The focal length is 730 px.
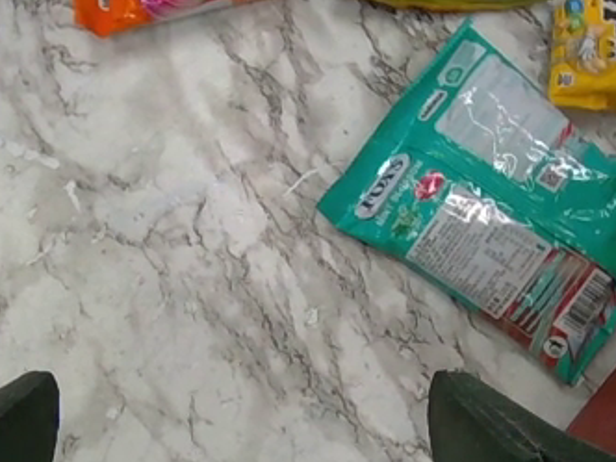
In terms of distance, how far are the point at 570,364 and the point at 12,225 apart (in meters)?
0.323

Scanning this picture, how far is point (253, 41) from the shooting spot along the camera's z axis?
0.450 metres

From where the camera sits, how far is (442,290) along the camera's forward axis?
415 mm

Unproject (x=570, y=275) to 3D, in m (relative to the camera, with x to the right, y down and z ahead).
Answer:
(0.136, 0.024, 0.383)

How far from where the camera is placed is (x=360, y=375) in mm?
403

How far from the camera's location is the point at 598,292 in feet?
1.254

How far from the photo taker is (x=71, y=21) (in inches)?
17.75

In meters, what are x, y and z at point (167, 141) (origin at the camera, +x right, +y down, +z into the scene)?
(-0.083, -0.052, 0.433)

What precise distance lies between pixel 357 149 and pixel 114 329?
174 millimetres

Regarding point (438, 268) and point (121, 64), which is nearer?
point (438, 268)

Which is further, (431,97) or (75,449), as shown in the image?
(431,97)

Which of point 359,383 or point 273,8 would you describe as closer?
point 359,383

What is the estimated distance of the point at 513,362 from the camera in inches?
16.01

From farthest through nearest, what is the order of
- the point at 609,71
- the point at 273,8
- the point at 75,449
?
the point at 273,8 → the point at 609,71 → the point at 75,449

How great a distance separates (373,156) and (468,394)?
0.296 meters

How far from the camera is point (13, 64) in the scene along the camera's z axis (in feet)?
1.455

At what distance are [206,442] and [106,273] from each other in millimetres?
112

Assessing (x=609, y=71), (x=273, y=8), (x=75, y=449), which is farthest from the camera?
(x=273, y=8)

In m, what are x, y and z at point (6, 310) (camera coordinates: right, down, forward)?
(-0.172, 0.046, 0.408)

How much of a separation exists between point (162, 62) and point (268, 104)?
69mm

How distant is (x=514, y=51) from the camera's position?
1.481 feet

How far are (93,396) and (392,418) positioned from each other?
0.166m

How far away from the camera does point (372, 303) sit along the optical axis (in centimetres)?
41.3
